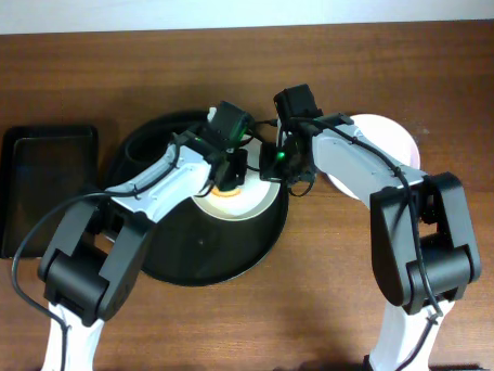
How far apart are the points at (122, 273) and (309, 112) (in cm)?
40.8
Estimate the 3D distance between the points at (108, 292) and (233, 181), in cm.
40.3
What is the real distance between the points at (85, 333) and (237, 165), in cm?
41.3
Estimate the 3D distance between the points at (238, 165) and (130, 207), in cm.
36.9
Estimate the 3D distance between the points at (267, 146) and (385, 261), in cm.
38.3
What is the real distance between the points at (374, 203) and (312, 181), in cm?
36.2
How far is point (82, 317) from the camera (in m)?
0.539
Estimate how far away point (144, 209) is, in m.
0.537
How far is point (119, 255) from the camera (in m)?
0.511
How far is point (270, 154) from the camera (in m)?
0.871
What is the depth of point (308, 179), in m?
0.875
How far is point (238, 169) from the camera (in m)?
0.869
